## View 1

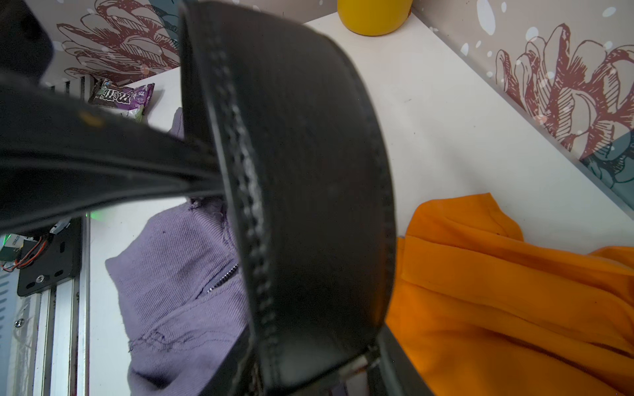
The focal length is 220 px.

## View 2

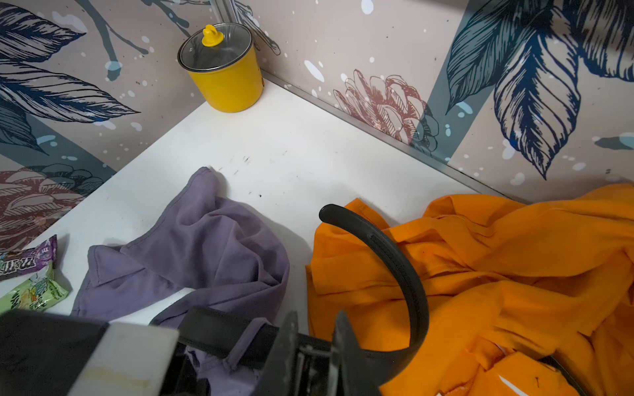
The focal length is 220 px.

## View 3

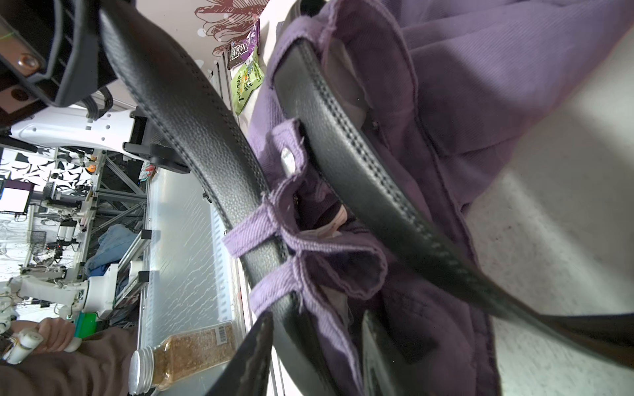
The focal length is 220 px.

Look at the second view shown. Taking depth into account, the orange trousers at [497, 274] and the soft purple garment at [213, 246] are 42.7 cm apart.
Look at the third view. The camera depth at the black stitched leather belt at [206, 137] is 9.8 cm.
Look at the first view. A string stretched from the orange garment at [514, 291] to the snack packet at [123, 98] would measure 65.7 cm.
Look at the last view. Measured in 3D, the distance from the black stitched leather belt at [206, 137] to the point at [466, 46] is 14.3 cm.
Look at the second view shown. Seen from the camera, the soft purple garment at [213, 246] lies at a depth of 37.7 cm.
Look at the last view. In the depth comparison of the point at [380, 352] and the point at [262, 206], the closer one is the point at [380, 352].
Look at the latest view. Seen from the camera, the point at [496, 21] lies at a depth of 11.8 cm.
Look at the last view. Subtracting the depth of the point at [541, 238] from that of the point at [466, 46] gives -2.2 cm.
